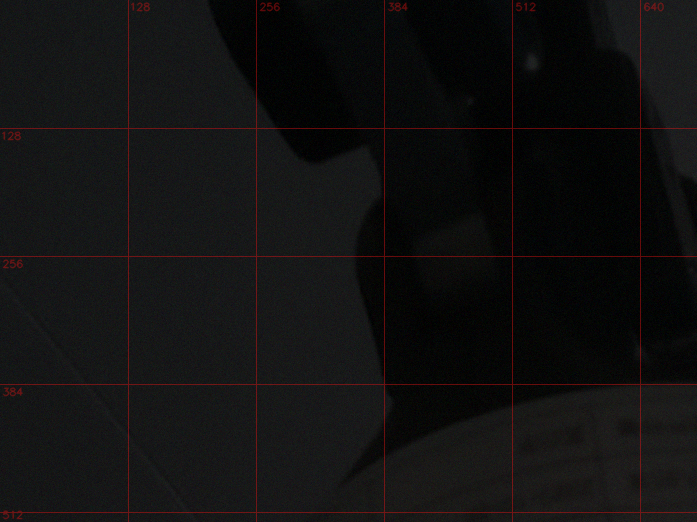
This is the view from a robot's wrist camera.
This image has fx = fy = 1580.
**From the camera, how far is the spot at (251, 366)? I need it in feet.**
4.2 ft

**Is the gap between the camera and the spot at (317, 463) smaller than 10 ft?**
yes

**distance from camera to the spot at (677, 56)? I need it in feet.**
4.0 ft

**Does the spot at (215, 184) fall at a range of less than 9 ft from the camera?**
yes

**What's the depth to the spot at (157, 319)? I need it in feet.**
4.2 ft

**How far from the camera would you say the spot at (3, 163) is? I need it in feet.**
4.0 ft

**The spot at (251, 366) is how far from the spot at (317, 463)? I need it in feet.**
0.3 ft

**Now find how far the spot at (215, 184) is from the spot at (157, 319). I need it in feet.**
0.4 ft

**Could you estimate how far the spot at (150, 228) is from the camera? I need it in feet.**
4.1 ft

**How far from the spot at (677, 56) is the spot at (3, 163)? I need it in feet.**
1.7 ft

